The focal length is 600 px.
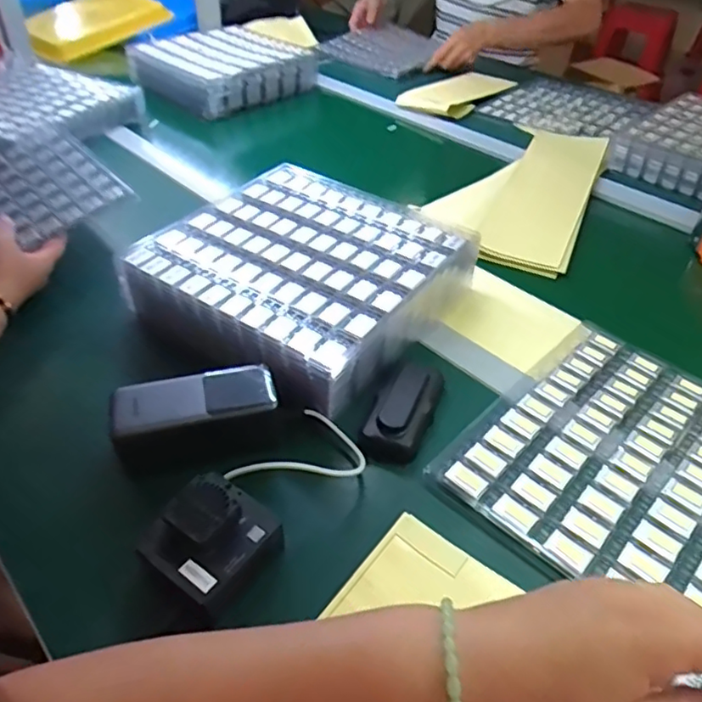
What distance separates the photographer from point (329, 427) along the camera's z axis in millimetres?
506

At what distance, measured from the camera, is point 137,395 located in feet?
1.548

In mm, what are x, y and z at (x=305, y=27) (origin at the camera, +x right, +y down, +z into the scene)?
(-103, -729, 1332)

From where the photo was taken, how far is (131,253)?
57.8 centimetres

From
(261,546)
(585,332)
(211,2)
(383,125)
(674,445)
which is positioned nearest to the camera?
(261,546)

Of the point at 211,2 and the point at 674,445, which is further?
the point at 211,2

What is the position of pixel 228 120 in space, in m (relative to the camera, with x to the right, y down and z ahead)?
(-0.220, -0.413, 1.062)

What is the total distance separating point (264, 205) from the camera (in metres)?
0.661

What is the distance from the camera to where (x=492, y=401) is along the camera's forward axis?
0.534 m

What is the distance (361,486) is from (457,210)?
0.446 metres

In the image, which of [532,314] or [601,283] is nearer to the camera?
[532,314]

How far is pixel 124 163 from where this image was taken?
976mm

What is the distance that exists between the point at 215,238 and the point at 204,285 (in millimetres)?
73

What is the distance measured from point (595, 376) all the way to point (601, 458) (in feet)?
0.327

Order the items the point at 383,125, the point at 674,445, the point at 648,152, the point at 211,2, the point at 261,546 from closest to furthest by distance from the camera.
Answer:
the point at 261,546
the point at 674,445
the point at 648,152
the point at 383,125
the point at 211,2

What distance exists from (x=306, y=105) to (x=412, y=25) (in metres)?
1.231

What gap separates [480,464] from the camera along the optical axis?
480mm

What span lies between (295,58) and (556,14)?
1.780ft

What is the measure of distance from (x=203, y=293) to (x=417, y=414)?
22.1 centimetres

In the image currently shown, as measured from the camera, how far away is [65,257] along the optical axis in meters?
0.636

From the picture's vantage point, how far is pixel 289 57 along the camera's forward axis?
3.603 feet

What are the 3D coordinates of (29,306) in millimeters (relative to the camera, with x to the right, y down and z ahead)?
(-329, -46, 605)
